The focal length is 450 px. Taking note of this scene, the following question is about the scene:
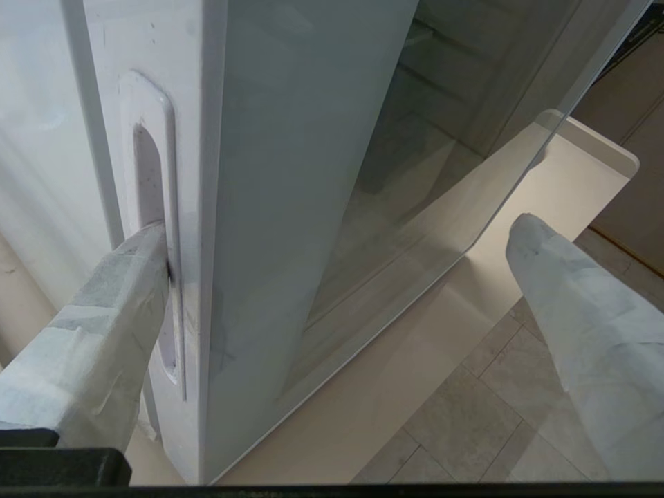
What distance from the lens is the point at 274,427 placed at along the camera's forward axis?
353 mm

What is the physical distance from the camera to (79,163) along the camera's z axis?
16.2 centimetres

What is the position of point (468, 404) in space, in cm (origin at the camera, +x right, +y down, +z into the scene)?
(42.2, 48.7, 143.7)

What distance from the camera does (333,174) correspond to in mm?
164

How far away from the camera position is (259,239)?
0.151 metres

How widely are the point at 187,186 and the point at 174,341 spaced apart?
0.275ft

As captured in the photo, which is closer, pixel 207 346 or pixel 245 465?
pixel 207 346

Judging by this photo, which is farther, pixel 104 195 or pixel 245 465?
pixel 245 465

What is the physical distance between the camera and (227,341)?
0.594ft

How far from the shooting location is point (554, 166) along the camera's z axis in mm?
750

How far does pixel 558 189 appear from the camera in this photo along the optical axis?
70.8cm

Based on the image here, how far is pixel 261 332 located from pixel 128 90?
12.0 centimetres

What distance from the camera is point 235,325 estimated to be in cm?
17.8

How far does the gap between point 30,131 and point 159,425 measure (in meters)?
0.177

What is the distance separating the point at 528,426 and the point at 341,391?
1.288 metres

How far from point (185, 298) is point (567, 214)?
637mm

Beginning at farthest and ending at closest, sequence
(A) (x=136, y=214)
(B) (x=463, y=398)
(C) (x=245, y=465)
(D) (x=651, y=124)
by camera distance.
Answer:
(D) (x=651, y=124) → (B) (x=463, y=398) → (C) (x=245, y=465) → (A) (x=136, y=214)

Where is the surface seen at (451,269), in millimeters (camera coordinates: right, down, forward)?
(136, 24, 536)

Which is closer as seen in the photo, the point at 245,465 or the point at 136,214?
the point at 136,214

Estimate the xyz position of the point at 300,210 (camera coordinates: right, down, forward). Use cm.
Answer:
(-1.1, -1.3, 16.0)

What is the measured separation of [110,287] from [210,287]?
0.038m

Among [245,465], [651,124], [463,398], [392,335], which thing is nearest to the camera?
[245,465]

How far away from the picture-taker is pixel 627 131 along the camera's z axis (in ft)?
6.117
